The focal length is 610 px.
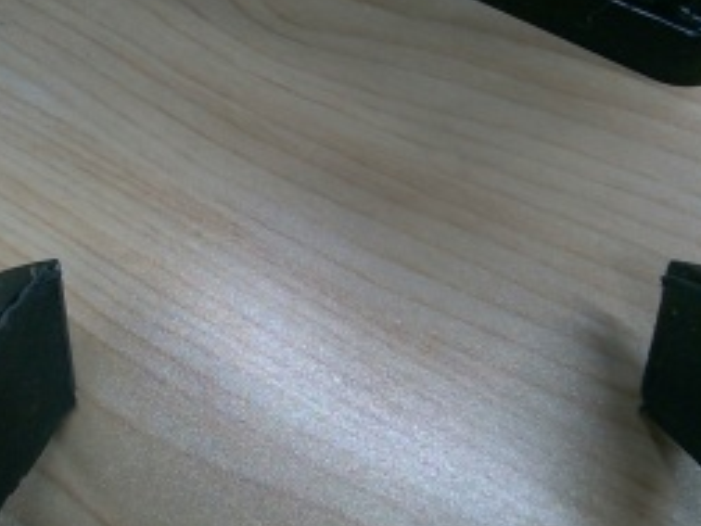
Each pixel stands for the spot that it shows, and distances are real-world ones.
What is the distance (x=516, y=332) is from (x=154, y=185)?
7.0 cm

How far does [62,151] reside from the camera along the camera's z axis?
0.372 ft

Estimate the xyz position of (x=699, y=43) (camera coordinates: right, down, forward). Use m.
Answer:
(0.068, -0.043, 0.121)

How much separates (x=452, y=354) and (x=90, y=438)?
2.32 inches

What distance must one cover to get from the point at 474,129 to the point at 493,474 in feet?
0.212

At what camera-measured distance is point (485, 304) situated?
10.6 cm

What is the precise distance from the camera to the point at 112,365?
9.7 cm

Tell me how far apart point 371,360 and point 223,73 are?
0.067 metres

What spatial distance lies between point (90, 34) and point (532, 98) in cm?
9.5

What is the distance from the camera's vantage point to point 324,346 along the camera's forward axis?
0.330 feet

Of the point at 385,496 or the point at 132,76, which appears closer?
the point at 385,496

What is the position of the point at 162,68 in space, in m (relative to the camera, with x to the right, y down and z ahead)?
(-0.040, -0.041, 0.124)

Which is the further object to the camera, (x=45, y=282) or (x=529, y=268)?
(x=529, y=268)

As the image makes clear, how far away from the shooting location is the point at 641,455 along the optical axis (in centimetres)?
9.7

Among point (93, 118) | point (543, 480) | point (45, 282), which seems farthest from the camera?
point (93, 118)

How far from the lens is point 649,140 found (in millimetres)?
123

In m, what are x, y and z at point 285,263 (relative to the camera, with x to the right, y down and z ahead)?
(-0.012, 0.000, 0.107)

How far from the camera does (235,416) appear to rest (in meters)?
0.095

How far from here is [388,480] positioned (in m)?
0.093

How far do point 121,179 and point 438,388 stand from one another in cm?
6.9

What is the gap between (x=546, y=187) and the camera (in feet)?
0.382

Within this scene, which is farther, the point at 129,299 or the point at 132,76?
the point at 132,76

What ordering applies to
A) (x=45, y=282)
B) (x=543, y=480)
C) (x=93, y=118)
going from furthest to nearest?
(x=93, y=118) > (x=543, y=480) > (x=45, y=282)
